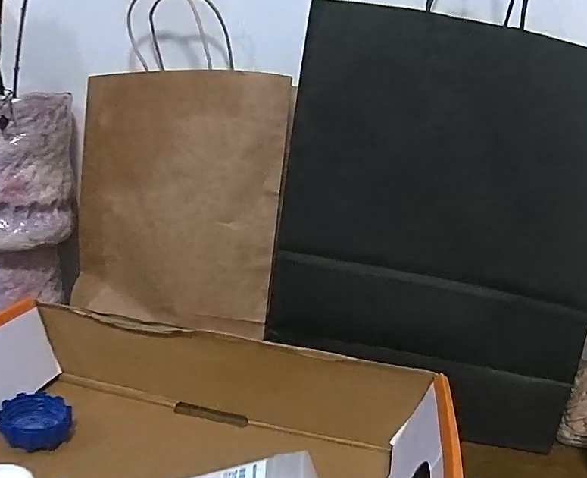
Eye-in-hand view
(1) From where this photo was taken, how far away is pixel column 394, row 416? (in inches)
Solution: ~15.3 in
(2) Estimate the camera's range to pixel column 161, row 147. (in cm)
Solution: ~49.4 cm
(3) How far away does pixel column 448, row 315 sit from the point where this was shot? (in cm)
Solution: ~41.8 cm
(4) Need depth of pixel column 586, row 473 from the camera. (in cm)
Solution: ~38.7 cm
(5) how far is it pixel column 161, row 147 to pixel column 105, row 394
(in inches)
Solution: ~8.7 in
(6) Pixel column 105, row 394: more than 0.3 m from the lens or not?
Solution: yes
